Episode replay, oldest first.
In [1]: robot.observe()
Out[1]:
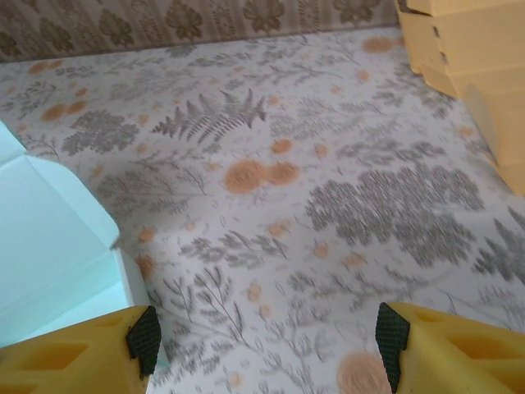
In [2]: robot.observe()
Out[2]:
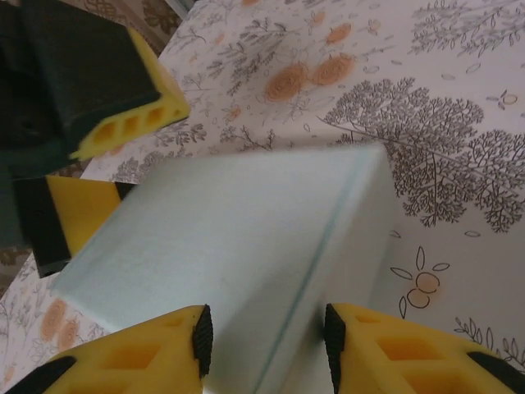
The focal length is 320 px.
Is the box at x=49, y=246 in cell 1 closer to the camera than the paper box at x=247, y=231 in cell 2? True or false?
False.
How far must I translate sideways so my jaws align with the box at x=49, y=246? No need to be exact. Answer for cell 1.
Left by 18 cm.
